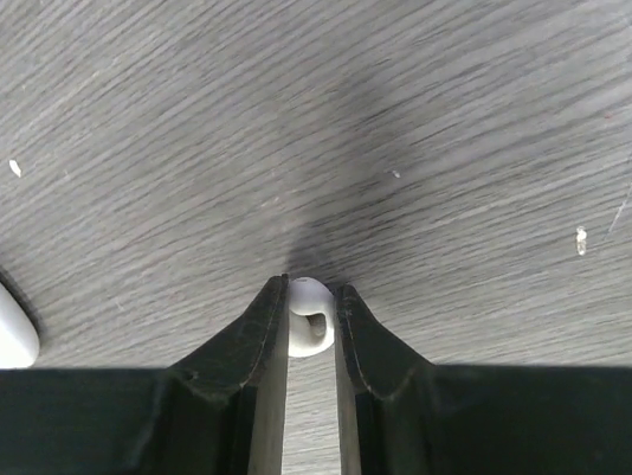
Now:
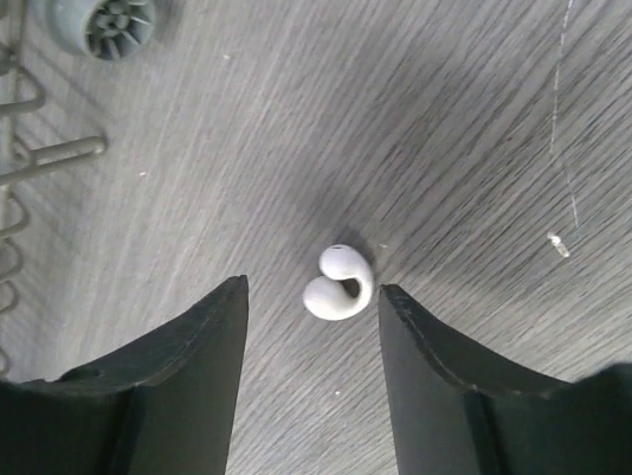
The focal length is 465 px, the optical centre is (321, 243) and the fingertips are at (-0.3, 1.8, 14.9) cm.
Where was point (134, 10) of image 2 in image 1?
out of view
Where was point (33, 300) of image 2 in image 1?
out of view
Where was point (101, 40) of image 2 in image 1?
out of view
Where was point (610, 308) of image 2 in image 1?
[584, 312]
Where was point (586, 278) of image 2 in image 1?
[583, 280]
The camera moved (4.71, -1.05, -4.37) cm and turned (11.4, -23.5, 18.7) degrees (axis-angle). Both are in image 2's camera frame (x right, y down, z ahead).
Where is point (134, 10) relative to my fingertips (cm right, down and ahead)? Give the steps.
In image 1: out of view, so can't triangulate
Estimated depth ≈ 14.4 cm
Right of the camera = (x − centre x) × depth / focal length = (134 − 321) × 14.4 / 465 = -5.8 cm
Down from the camera = (y − centre y) × depth / focal length = (10 − 243) × 14.4 / 465 = -7.2 cm
From the fingertips = (right, down, depth) − fingertips = (-5.8, -7.2, 14.4) − (-0.3, 1.8, 14.9) = (-5.5, -9.0, -0.5) cm
Between the fingers? no
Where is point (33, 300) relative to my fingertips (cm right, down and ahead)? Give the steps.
In image 1: out of view, so can't triangulate
Estimated depth ≈ 29.4 cm
Right of the camera ≈ -18.4 cm
Down from the camera ≈ 3.6 cm
From the fingertips = (right, down, depth) − fingertips = (-18.4, 3.6, 29.4) − (-0.3, 1.8, 14.9) = (-18.1, 1.8, 14.5) cm
Between the fingers? no
